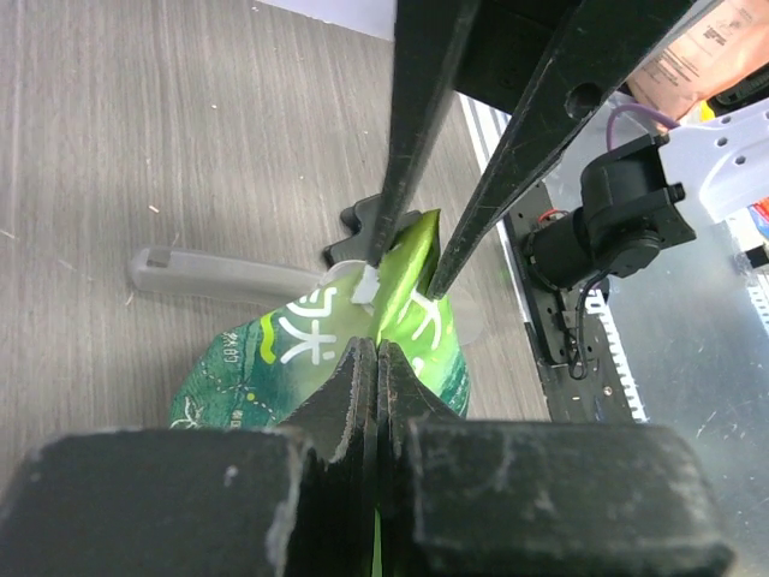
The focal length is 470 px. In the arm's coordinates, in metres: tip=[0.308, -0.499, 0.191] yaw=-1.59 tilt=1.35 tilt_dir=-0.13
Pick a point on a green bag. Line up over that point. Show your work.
Green bag: at (260, 369)
Going straight down, the gripper lands at: (254, 429)
Gap right in the picture ≈ -0.026 m
Gap up in the picture ≈ 0.003 m
Picture right, in the arm's axes = (cos(yaw), sin(yaw)) = (cos(-1.59), sin(-1.59)) = (-0.019, -1.000)
Picture up, in the arm's axes = (-sin(yaw), cos(yaw)) = (1.000, -0.019)
Move = gap right * picture right + gap up * picture up = -0.026 * (-0.019, -1.000) + 0.003 * (1.000, -0.019) = (0.003, 0.026) m
New position = tip + move = (0.308, -0.499) + (0.003, 0.026) = (0.311, -0.473) m
Length of the move = sqrt(0.003^2 + 0.026^2) = 0.026 m
Lined up before moving (within 0.02 m)? 0.026 >= 0.02, so no
